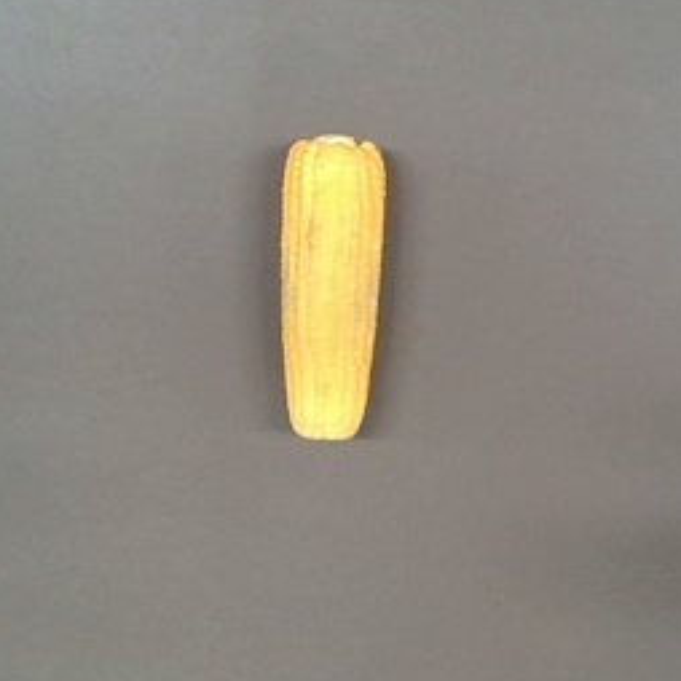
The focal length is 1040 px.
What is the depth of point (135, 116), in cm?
54.3
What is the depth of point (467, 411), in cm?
57.0
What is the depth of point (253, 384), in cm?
57.0
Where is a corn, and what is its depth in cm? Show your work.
Pixel: (333, 175)
Edge pixels: (333, 135), (333, 438)
Size in pixels = 438 − 135 = 303 px
Physical size ≈ 15.4 cm
Distance = focal length × physical size / size in pixels = 1040 × 15.4 / 303 = 52.9 cm
